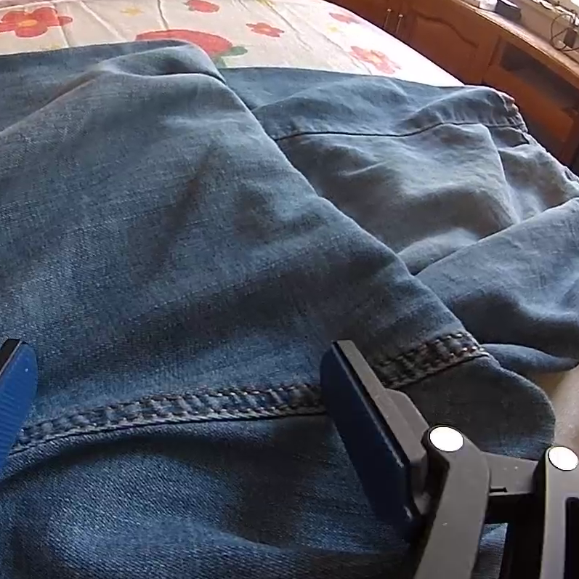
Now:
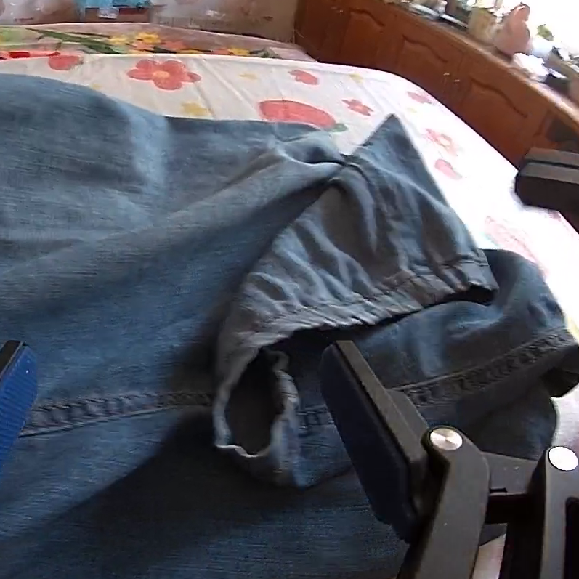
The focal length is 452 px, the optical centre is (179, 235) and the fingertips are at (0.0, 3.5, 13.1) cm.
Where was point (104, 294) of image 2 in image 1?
out of view
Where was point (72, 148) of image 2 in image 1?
out of view
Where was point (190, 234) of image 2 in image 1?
out of view
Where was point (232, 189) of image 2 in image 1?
[18, 124]
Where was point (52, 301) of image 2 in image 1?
out of view
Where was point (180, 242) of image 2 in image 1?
out of view
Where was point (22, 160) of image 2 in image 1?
out of view
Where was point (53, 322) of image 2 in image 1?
out of view
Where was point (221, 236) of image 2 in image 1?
[8, 192]
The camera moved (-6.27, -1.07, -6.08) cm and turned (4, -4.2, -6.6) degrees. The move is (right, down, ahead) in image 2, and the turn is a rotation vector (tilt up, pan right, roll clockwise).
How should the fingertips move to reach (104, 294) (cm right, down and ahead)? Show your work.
Match in image 1: out of view, so can't triangulate
Depth by eye: about 16.2 cm
Right of the camera = (x - centre x) * depth / focal length = (104 - 179) * 16.2 / 452 = -2.7 cm
Down from the camera = (y - centre y) * depth / focal length = (294 - 235) * 16.2 / 452 = 2.1 cm
Offset = (right, down, depth) - fingertips = (-2.7, 2.1, 16.2) - (0.0, 3.5, 13.1) = (-2.7, -1.4, 3.1) cm
Would closing now pinch that exact spot? no
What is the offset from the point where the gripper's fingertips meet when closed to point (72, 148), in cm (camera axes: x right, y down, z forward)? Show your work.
Match in image 1: out of view, so can't triangulate
Depth by eye: about 20.4 cm
Right of the camera: about -5.0 cm
Down from the camera: about -4.1 cm
Offset = (right, down, depth) - fingertips = (-5.0, -4.1, 20.4) - (0.0, 3.5, 13.1) = (-5.0, -7.6, 7.3) cm
Would closing now pinch that exact spot? no
